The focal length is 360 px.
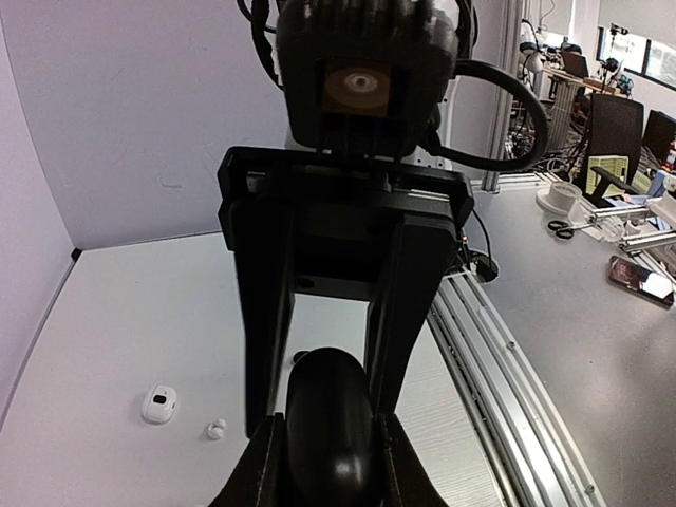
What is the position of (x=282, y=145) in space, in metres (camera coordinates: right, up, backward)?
(-0.093, 0.208, -0.710)

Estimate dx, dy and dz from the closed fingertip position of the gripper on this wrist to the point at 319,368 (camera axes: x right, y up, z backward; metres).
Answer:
(-0.002, 0.020, -0.001)

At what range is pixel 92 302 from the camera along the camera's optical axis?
59.1 centimetres

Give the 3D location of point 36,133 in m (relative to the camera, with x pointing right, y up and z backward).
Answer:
(-0.634, 0.247, -0.576)

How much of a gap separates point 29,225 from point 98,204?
6.91 inches

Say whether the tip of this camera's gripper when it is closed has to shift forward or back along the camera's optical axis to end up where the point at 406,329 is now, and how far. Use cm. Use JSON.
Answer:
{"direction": "forward", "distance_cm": 2.9}

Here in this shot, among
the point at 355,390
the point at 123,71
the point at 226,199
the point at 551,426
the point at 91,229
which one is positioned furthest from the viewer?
the point at 91,229

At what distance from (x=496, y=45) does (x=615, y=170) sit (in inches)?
57.40

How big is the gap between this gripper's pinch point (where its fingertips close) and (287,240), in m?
0.063

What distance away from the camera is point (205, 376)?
0.469 metres

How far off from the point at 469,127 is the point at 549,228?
0.979ft

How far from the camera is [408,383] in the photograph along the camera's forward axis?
451 mm

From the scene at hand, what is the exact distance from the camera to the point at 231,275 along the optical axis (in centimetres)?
64.5

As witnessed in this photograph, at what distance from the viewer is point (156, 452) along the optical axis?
0.370 m

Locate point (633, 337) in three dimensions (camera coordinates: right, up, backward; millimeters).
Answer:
(525, -155, -451)

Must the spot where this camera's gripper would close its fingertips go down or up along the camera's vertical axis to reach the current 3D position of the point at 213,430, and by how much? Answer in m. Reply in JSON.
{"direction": "down", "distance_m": 0.175}

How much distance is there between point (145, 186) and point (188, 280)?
24.4 cm

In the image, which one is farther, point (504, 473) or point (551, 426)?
point (551, 426)

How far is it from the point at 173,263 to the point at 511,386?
634 mm

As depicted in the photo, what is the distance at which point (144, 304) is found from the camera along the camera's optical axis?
0.586 m

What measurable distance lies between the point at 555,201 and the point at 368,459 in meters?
0.897

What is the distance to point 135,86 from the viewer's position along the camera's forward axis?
22.84 inches

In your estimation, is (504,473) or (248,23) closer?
(504,473)

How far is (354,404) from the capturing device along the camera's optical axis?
8.4 centimetres

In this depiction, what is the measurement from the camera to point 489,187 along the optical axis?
0.844 meters

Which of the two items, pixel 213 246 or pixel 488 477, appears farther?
pixel 213 246

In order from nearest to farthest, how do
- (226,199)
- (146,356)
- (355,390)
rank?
(355,390) → (226,199) → (146,356)
